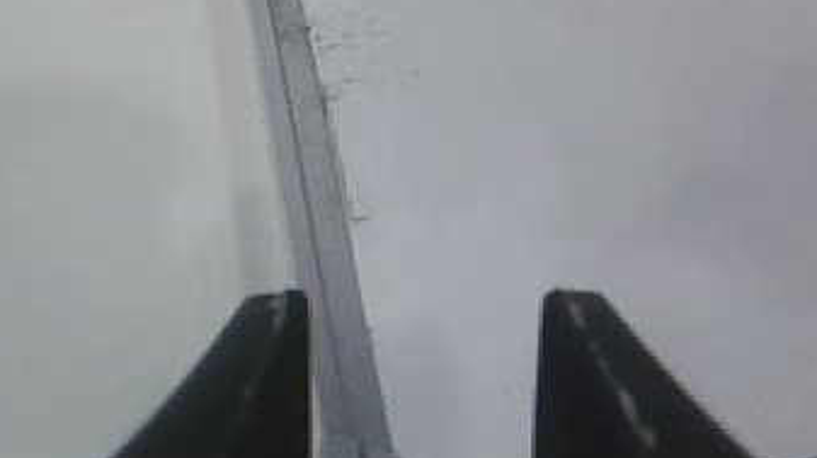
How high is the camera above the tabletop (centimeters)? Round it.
It's 31cm up.
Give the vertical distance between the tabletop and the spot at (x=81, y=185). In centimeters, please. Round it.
It's 0cm up.
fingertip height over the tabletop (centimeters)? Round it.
The drop is 19cm.
